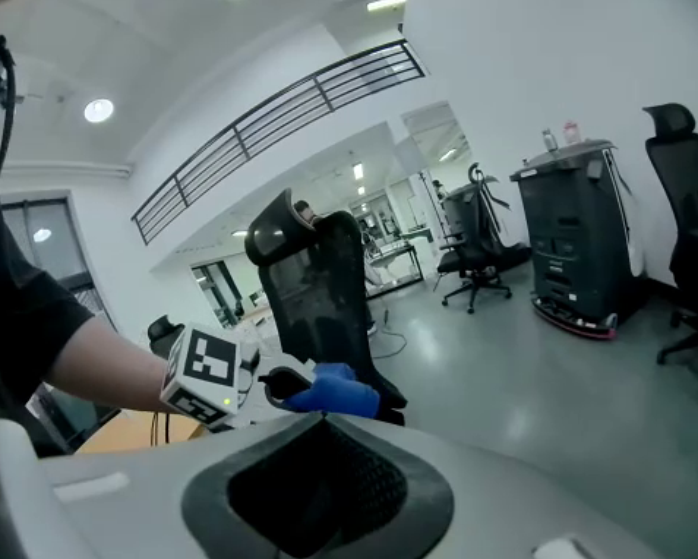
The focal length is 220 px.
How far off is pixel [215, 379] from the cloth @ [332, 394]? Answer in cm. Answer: approximately 12.4 centimetres
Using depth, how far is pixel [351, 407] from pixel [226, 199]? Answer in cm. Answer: approximately 400.8 centimetres
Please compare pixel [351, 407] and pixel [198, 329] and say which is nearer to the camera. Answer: pixel [198, 329]
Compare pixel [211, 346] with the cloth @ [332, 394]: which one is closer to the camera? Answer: pixel [211, 346]
